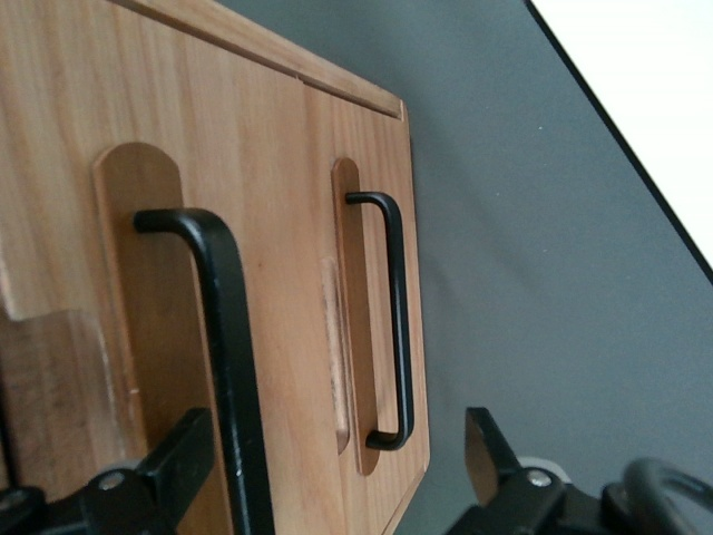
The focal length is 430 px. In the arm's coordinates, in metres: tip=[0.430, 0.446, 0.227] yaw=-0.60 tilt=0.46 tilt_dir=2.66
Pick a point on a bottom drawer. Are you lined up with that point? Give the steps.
Bottom drawer: pixel (368, 146)
Where the gripper would land: (478, 280)
Error right in the picture ≈ -0.060 m
Error up in the picture ≈ 0.109 m
Picture right, in the arm's axes = (cos(yaw), sin(yaw)) = (cos(-0.60), sin(-0.60)) = (0.825, -0.565)
Picture up, in the arm's axes = (-sin(yaw), cos(yaw)) = (0.565, 0.825)
Move = error right × picture right + error up × picture up = -0.060 × (0.825, -0.565) + 0.109 × (0.565, 0.825) = (0.012, 0.124) m
Target = tip + move = (0.430, 0.446) + (0.012, 0.124) = (0.442, 0.570) m
Length of the move = √(0.012² + 0.124²) = 0.125 m
Lined up (within 0.02 m)? 0.125 ≥ 0.02, so no
